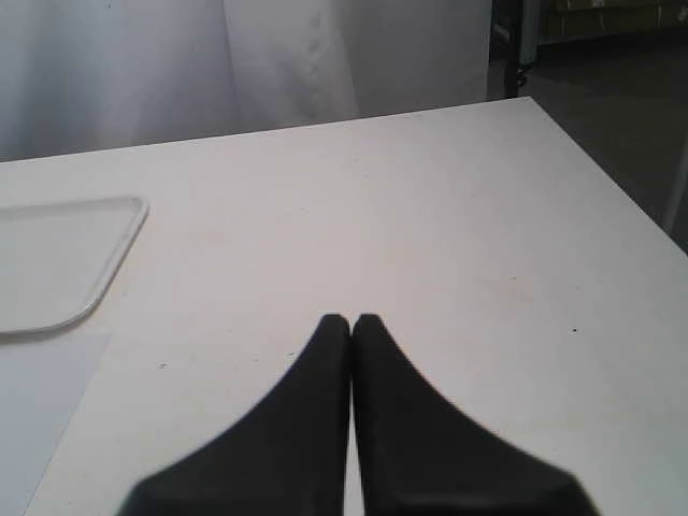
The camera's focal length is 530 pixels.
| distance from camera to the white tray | 18.7 inches |
